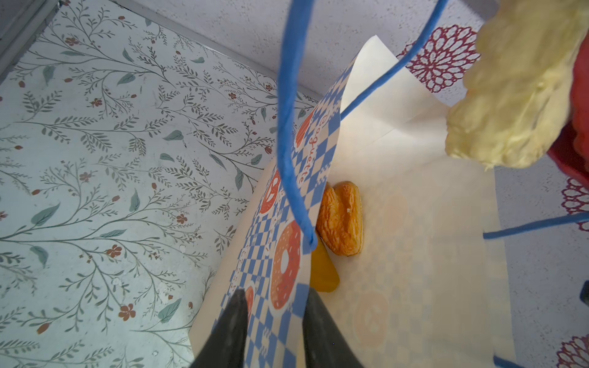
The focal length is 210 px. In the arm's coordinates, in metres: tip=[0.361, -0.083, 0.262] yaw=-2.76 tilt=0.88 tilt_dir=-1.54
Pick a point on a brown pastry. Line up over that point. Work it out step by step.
Brown pastry: at (340, 231)
Where the gripper would land: (275, 301)
Gap right in the picture ~ 0.162 m
Gap up in the picture ~ 0.052 m
Picture right, in the arm's axes = (cos(yaw), sin(yaw)) = (cos(-2.76), sin(-2.76)) = (-0.928, -0.372)
Picture up, in the arm's axes = (-sin(yaw), cos(yaw)) = (0.372, -0.928)
Move = gap right * picture right + gap up * picture up = 0.162 * (-0.928, -0.372) + 0.052 * (0.372, -0.928) = (-0.131, -0.109) m
New position = tip + move = (0.361, -0.083) + (-0.131, -0.109) = (0.230, -0.192) m
Length of the move = sqrt((-0.131)**2 + (-0.109)**2) = 0.170 m
Lined up to begin with (within 0.02 m)? 0.170 >= 0.02, so no
